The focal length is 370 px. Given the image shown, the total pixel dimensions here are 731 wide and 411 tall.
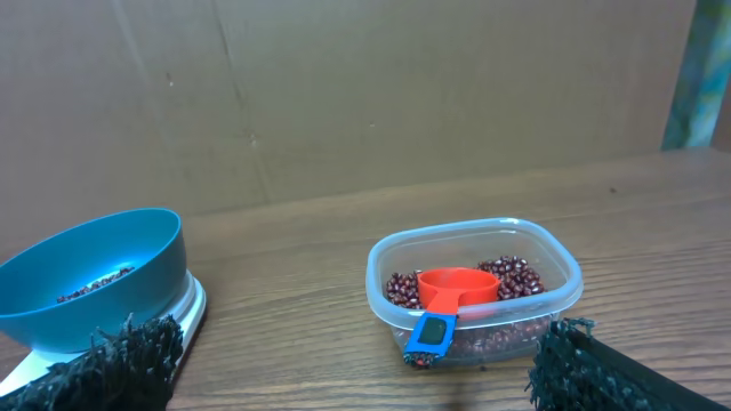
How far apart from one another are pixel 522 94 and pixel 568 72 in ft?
0.231

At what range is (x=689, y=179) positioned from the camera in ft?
1.658

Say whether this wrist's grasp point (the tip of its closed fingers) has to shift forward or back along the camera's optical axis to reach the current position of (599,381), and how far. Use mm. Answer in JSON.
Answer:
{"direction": "back", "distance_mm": 22}

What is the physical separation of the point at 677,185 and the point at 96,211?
0.916m

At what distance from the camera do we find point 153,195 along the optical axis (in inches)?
25.23

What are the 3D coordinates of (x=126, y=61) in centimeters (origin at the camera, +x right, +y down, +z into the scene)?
(-34.9, -21.1, 54.4)

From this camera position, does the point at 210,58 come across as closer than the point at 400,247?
No

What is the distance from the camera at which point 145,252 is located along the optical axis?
425 mm

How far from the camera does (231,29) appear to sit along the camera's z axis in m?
0.524

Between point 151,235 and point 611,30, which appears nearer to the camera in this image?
point 151,235

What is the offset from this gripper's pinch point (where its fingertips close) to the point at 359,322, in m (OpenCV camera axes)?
(-0.003, 0.079, 0.263)

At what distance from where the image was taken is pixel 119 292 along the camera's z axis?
298 millimetres

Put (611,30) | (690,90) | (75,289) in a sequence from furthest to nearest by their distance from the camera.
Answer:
(690,90) → (611,30) → (75,289)

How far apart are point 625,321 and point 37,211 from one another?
0.879 meters

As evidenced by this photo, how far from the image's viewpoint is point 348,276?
0.426 metres

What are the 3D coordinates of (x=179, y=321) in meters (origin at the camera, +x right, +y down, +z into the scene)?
(-0.178, 0.115, 0.360)

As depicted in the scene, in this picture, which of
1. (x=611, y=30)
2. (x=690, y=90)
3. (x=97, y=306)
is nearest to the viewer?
(x=97, y=306)

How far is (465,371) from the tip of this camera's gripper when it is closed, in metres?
0.234

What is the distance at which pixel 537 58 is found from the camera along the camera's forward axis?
540 mm

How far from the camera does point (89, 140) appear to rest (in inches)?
23.57

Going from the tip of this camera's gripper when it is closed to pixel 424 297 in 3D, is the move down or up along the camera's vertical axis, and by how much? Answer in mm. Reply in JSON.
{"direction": "down", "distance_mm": 39}

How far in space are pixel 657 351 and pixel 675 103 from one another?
47.0cm

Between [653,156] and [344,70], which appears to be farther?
[653,156]

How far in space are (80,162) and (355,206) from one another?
468 mm

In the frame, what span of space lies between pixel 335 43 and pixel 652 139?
0.527 m

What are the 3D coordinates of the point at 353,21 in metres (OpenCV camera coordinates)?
(-0.013, -0.257, 0.519)

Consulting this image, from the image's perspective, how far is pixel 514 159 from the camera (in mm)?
609
